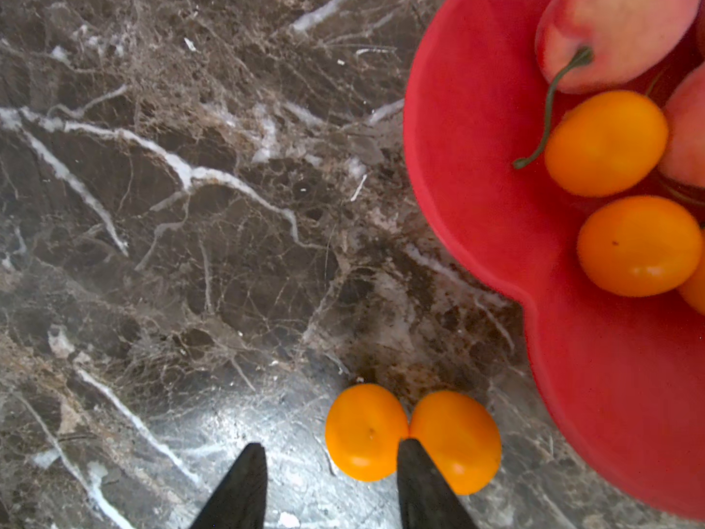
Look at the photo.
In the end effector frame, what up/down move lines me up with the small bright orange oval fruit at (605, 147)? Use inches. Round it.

3 inches up

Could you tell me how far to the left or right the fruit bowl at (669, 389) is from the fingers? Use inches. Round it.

4 inches right

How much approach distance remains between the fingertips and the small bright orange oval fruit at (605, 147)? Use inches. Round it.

2 inches

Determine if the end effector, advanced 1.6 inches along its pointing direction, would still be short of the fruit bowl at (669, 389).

nope

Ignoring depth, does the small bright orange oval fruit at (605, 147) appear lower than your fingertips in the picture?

nope

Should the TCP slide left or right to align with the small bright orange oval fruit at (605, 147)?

right

